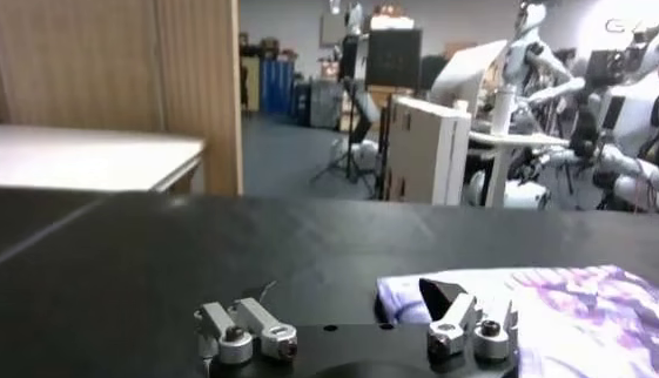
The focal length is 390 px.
How far away from the viewer does the spot at (357, 149) sit? Round it. Tell me briefly.
It's roughly 3.9m from the lens.
The spot at (437, 22) is how far from the spot at (183, 315)? Round it. Tell me briefly.
Best guess: 7.4m.
Tell me the distance from the viewpoint to the spot at (183, 315). Round it. Tell me briefly.
It's about 0.4m away.
Please tell me the depth of the spot at (437, 22) as seen from the camera. Round it. Tell me briefly.
Around 6.8m.
What depth would a depth sensor at the camera report for the spot at (72, 189)? Round it. Tell me briefly.
0.7m from the camera.
What's the z-distance of the spot at (463, 25) from the camera? Round it. Tell me briefly.
The depth is 6.8m.
